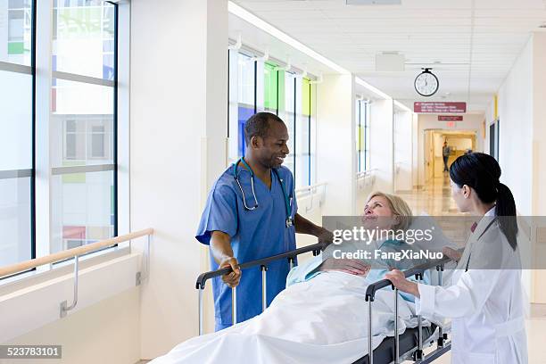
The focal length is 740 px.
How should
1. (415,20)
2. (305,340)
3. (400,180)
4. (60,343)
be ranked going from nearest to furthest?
(305,340) < (60,343) < (415,20) < (400,180)

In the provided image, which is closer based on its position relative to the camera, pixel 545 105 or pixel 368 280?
pixel 368 280

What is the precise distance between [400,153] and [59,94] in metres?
21.8

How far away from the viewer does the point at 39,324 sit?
13.7 feet

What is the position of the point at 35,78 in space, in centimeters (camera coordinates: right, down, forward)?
(-144, -62, 448)

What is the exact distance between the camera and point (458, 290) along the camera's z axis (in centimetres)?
285

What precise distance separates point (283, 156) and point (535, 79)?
4820 mm

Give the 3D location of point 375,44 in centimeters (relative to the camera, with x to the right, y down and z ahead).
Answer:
(126, -170, 912)

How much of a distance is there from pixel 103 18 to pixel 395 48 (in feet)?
16.5

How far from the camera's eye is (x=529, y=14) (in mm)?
6836

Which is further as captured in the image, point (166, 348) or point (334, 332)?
point (166, 348)

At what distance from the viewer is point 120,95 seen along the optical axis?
18.0ft

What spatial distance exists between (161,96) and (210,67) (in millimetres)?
412

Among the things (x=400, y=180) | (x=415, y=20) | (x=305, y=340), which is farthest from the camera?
(x=400, y=180)

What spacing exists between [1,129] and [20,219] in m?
0.55

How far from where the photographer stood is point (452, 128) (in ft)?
96.1

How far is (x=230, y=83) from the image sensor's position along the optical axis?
28.4 ft

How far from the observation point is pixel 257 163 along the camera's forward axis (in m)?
3.77

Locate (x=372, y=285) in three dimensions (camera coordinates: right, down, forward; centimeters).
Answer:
(41, 42, 304)

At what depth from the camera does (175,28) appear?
5.38 meters

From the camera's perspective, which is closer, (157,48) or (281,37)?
(157,48)

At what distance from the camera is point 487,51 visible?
31.4 ft

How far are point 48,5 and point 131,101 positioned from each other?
112cm
